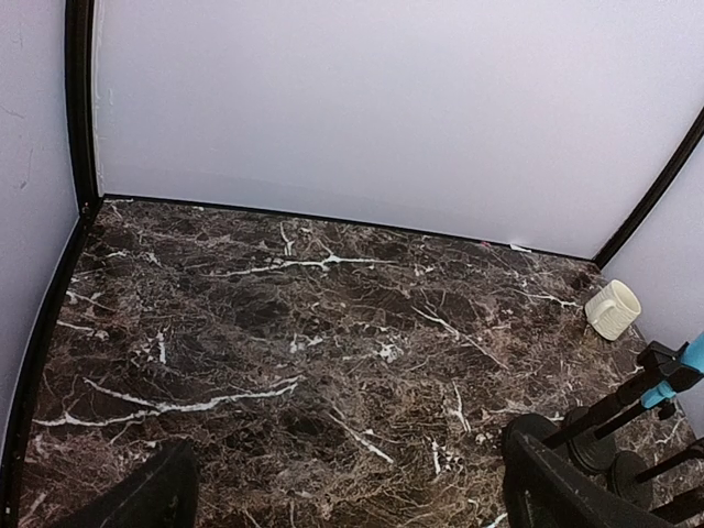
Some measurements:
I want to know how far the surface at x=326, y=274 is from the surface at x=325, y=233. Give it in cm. 8.6 centimeters
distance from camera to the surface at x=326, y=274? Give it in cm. 52.1 centimeters
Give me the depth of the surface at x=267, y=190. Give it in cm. 58.3 centimeters
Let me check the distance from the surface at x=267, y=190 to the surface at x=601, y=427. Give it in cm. 62.2 centimeters
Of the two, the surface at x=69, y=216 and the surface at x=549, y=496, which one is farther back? the surface at x=69, y=216
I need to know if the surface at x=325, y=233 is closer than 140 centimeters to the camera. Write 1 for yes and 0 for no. 1
